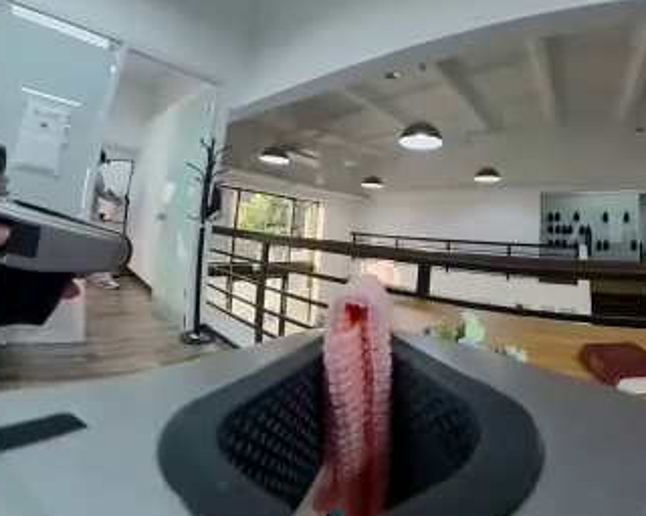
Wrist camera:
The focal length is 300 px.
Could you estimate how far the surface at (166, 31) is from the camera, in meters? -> About 2.061 meters from the camera.
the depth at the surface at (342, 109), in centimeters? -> Its depth is about 518.0 centimeters.
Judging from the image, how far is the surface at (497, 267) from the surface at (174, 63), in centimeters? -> Estimated: 282.1 centimeters.
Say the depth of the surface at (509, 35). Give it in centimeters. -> Maybe 107.1 centimeters.
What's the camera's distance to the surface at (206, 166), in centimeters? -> Looks like 244.4 centimeters.
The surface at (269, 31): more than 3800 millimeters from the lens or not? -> Nope
